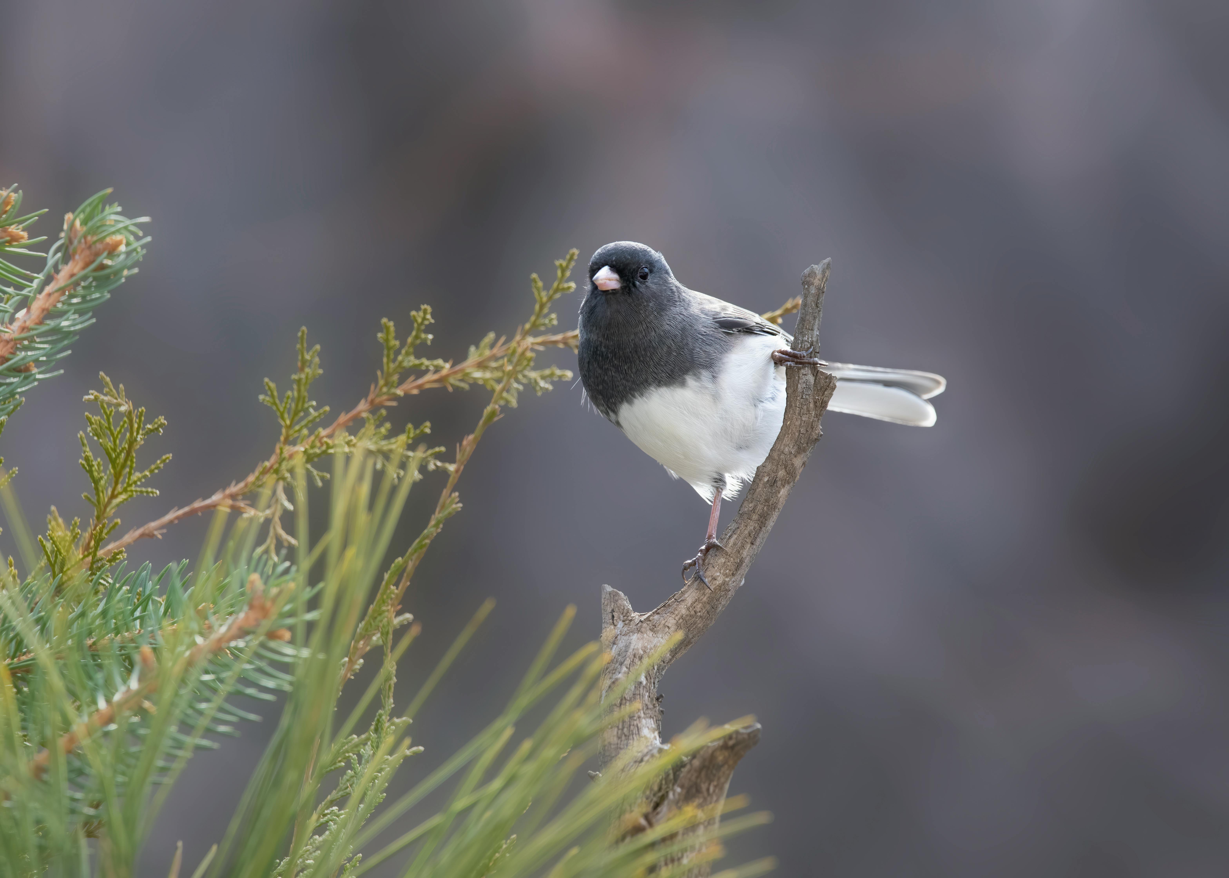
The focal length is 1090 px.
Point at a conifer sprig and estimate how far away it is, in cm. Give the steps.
Position in the image: (387, 394)
Edges: (100, 552), (572, 287)
Size in the image = sqrt((572 - 100)^2 + (552 - 287)^2) = 541 px
True size ≈ 15.6 cm
Depth = focal length * true size / size in the image = 1090 * 15.6 / 541 = 31.4 cm
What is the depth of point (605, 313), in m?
0.426
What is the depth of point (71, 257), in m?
0.237
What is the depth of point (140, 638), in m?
0.215
